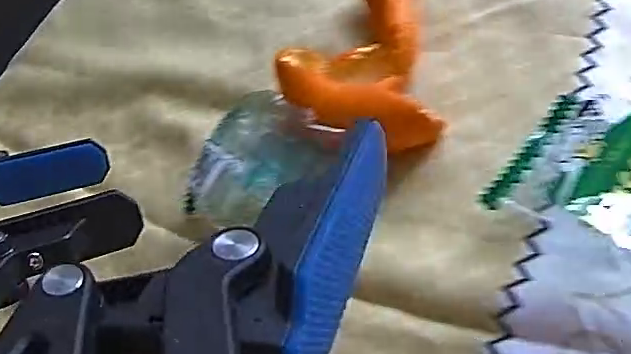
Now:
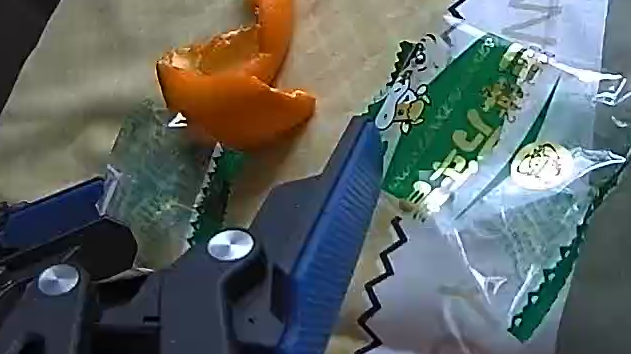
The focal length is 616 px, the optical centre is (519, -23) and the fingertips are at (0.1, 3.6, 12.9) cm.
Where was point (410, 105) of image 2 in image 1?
[589, 146]
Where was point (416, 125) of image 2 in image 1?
[594, 162]
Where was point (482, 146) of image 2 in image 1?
out of view
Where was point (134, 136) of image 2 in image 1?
[243, 123]
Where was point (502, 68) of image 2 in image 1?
out of view
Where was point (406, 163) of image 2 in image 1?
[581, 191]
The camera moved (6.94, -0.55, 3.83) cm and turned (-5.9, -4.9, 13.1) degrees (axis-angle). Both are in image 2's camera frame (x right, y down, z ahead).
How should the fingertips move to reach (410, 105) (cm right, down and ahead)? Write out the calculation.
In image 1: (589, 146)
Lens distortion: small
With the camera's turn undone = (589, 146) rotated by (5.9, 4.9, -13.1) degrees = (670, 56)
Parallax in x = 670 - 410 = 260 px
Pixels from centre = 670 - 519 = 151 px
Depth = (focal length · move right - pixels from centre · move ahead) / parallax = (616 · 6.94 - 151 · 3.83) / 260 = (4275.04 - 578.33) / 260 = 3696.71 / 260 = 14.2 cm
Right of the camera = (x - centre x) · depth / focal length = (410 - 519) · 14.2 / 616 = -2.5 cm
Down from the camera = (y - centre y) · depth / focal length = (105 - (-23)) · 14.2 / 616 = 3.0 cm
Offset = (right, down, depth) - fingertips = (-2.5, 3.0, 14.2) - (0.1, 3.6, 12.9) = (-2.6, -0.6, 1.3) cm
Would closing now pinch that exact spot? maybe
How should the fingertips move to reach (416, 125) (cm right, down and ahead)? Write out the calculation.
In image 1: (594, 162)
Lens distortion: small
With the camera's turn undone = (594, 162) rotated by (5.9, 4.9, -13.1) degrees = (678, 70)
Parallax in x = 678 - 416 = 262 px
Pixels from centre = 678 - 519 = 159 px
Depth = (focal length · move right - pixels from centre · move ahead) / parallax = (616 · 6.94 - 159 · 3.83) / 262 = (4275.04 - 608.97) / 262 = 3666.07 / 262 = 14.0 cm
Right of the camera = (x - centre x) · depth / focal length = (416 - 519) · 14.0 / 616 = -2.3 cm
Down from the camera = (y - centre y) · depth / focal length = (125 - (-23)) · 14.0 / 616 = 3.4 cm
Offset = (right, down, depth) - fingertips = (-2.3, 3.4, 14.0) - (0.1, 3.6, 12.9) = (-2.4, -0.2, 1.1) cm
Would closing now pinch that exact spot? maybe
